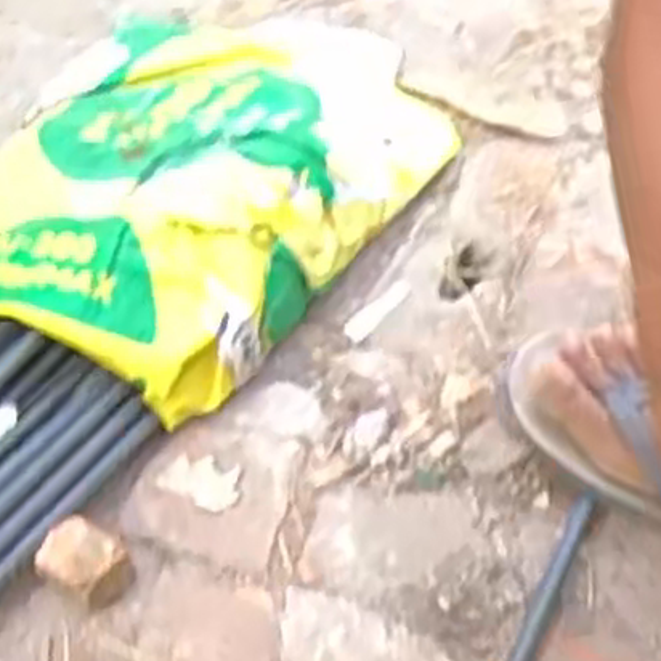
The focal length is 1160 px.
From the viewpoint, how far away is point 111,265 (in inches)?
27.62

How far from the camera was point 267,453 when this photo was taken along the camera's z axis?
750mm

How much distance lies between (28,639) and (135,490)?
0.379ft

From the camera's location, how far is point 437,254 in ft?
2.822

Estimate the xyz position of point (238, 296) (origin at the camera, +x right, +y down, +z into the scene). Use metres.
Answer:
(-0.058, -0.022, 0.726)

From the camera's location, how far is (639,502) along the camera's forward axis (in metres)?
0.701

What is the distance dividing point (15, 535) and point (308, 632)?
18.2 centimetres

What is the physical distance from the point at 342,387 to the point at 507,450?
0.115m

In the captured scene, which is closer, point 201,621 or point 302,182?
point 201,621

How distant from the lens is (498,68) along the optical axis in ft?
3.288

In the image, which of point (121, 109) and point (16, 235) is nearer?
point (16, 235)

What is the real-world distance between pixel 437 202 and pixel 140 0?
35.5cm

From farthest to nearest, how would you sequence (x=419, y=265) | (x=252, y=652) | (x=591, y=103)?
(x=591, y=103) → (x=419, y=265) → (x=252, y=652)

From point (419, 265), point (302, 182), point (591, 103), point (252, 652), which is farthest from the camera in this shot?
point (591, 103)

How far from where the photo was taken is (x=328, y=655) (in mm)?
659

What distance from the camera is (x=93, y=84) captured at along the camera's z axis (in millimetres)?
935

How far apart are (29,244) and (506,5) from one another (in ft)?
1.775

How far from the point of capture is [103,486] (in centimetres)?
71.8

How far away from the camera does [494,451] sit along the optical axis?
2.462 ft

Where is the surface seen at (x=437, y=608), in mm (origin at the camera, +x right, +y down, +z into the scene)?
(61, 161, 684)

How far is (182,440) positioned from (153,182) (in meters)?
0.170

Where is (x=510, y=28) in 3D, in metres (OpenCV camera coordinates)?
(0.159, -0.268, 1.039)

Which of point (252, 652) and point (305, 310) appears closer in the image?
point (252, 652)
